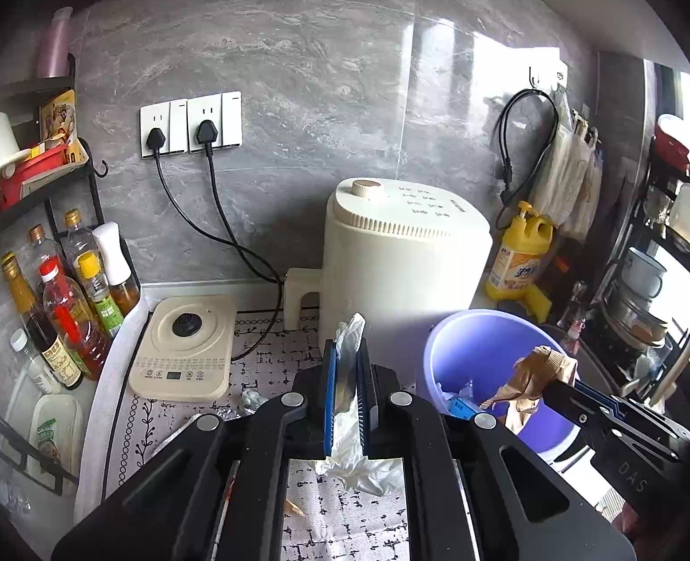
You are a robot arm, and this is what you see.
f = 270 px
What distance separates the point at (425, 165) from the camera?
[a] 17.5 inches [b] 28.7 inches [c] 47.1 inches
a
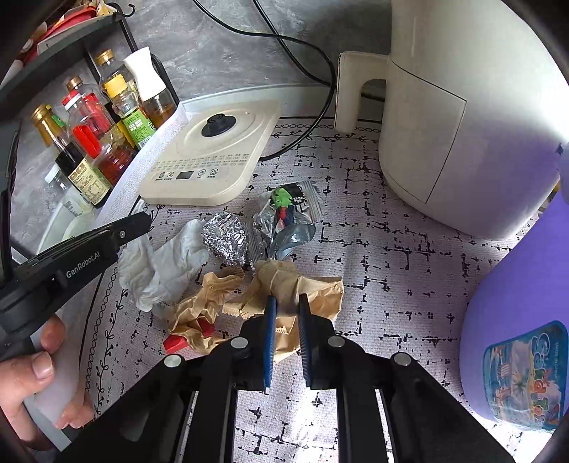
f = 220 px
What distance separates the point at (439, 92) from the camera?
[a] 6.1 inches [b] 2.1 inches [c] 3.6 inches [d] 1.2 inches
c
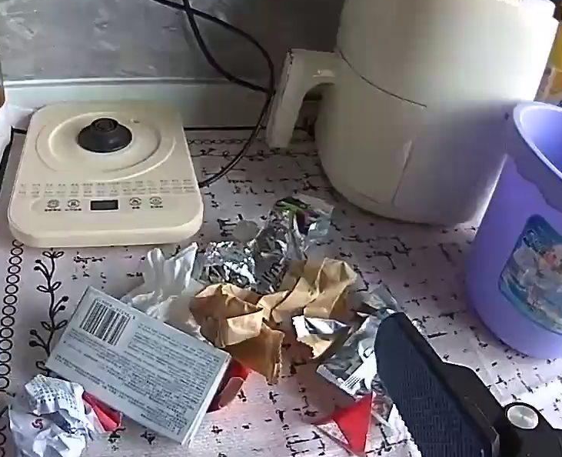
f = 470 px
What distance separates the point at (320, 245) from the camera?
[a] 17.5 inches [b] 26.8 inches [c] 41.1 inches [d] 63.1 inches
a
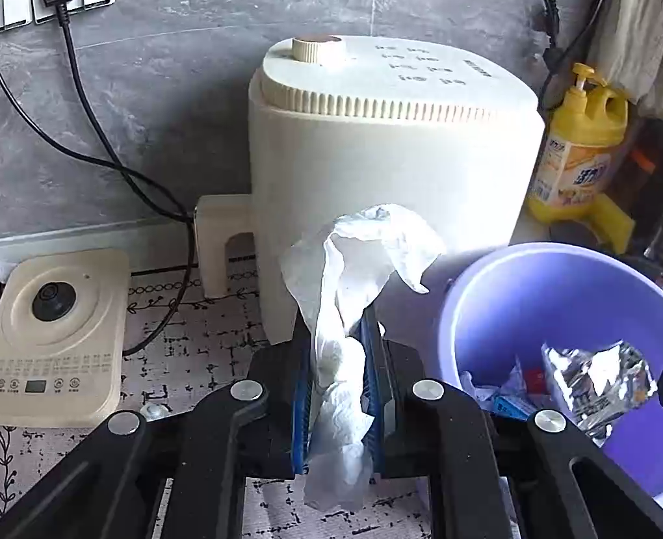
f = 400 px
What distance separates the point at (535, 365) from the camera?
[a] 11.4 inches [b] 6.9 inches [c] 18.6 inches
a
